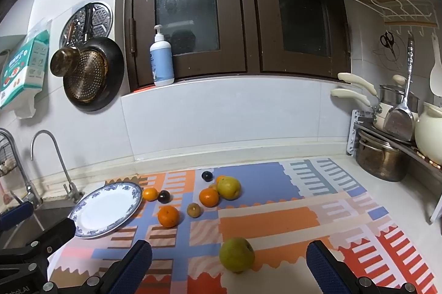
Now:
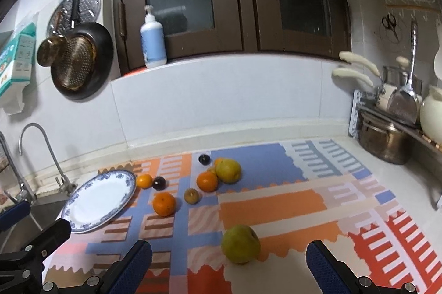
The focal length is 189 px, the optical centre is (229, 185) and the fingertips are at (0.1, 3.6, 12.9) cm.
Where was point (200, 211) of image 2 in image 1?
[201, 224]
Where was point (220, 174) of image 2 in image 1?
[221, 191]
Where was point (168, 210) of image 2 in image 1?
[171, 222]
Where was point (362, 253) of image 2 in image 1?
[352, 266]
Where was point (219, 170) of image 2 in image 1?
[220, 187]
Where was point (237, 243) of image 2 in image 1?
[233, 253]
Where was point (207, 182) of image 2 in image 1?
[209, 198]
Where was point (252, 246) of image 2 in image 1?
[247, 257]
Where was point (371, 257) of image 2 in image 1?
[360, 270]
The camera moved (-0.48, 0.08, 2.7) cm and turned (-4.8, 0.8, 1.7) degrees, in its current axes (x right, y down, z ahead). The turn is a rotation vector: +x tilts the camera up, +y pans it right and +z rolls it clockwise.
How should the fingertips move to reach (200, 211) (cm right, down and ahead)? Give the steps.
Match in image 1: (201, 224)
Lens distortion: small
Corrected for the turn = (201, 224) rotated by (4.8, -0.8, -1.7) degrees = (200, 209)
Shift in y = 209 - 211 = -2 px, too small to triangulate
Depth by eye ~ 31.7 cm
Right of the camera = (x - centre x) * depth / focal length = (200 - 229) * 31.7 / 189 = -4.9 cm
Down from the camera = (y - centre y) * depth / focal length = (211 - 185) * 31.7 / 189 = 4.4 cm
From the fingertips = (right, down, depth) - fingertips = (-4.9, 4.4, 31.7) - (0.1, 3.6, 12.9) = (-5.0, 0.8, 18.8) cm
If I closed now, would that point be between the fingertips? no
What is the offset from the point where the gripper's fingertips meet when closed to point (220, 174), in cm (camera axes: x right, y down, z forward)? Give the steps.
Match in image 1: (221, 191)
Lens distortion: small
Corrected for the turn = (221, 191) rotated by (4.8, -0.8, -1.7) degrees = (218, 175)
Shift in x = 218 - 220 = -2 px, too small to triangulate
Depth by eye ~ 35.5 cm
Right of the camera = (x - centre x) * depth / focal length = (220 - 229) * 35.5 / 189 = -1.7 cm
Down from the camera = (y - centre y) * depth / focal length = (174 - 185) * 35.5 / 189 = -2.1 cm
From the fingertips = (right, down, depth) - fingertips = (-1.7, -2.1, 35.5) - (0.1, 3.6, 12.9) = (-1.8, -5.7, 22.6) cm
If I closed now, would that point be between the fingertips? no
